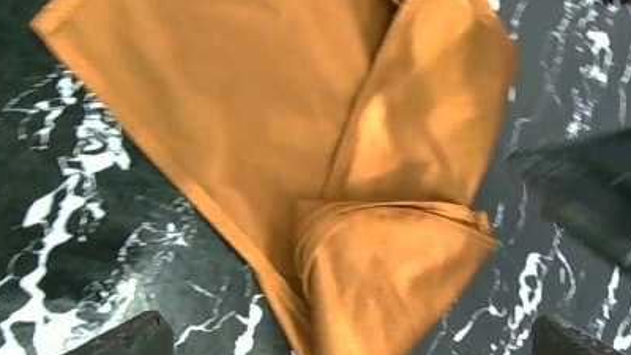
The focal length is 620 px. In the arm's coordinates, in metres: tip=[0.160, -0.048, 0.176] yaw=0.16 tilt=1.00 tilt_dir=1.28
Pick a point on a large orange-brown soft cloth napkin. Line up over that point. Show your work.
Large orange-brown soft cloth napkin: at (286, 30)
Spot straight below the gripper: (153, 287)
Error right in the picture: about 0.067 m
Error up in the picture: about 0.135 m
Picture right, in the arm's axes = (cos(yaw), sin(yaw)) = (cos(0.16), sin(0.16)) = (0.987, 0.159)
Picture up, in the arm's axes = (-sin(yaw), cos(yaw)) = (-0.159, 0.987)
Move = error right * picture right + error up * picture up = 0.067 * (0.987, 0.159) + 0.135 * (-0.159, 0.987) = (0.045, 0.144) m
New position = tip + move = (0.160, -0.048) + (0.045, 0.144) = (0.205, 0.096) m
Length of the move = sqrt(0.045^2 + 0.144^2) = 0.151 m
Lined up already (within 0.02 m)? 0.151 >= 0.02, so no
